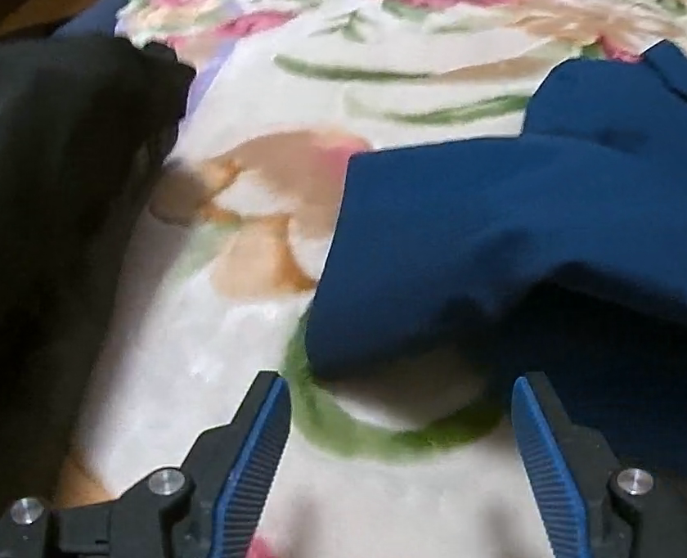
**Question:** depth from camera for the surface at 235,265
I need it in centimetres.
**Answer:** The distance from the camera to the surface at 235,265 is 22.9 cm.

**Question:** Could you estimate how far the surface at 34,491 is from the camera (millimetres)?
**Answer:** Looking through the camera, the surface at 34,491 is about 140 mm away.

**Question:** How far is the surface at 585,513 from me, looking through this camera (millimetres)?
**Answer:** Seen from the camera, the surface at 585,513 lies at a depth of 66 mm.

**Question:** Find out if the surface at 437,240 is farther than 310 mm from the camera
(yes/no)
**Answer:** No.

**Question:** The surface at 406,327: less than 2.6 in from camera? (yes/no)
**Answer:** No.

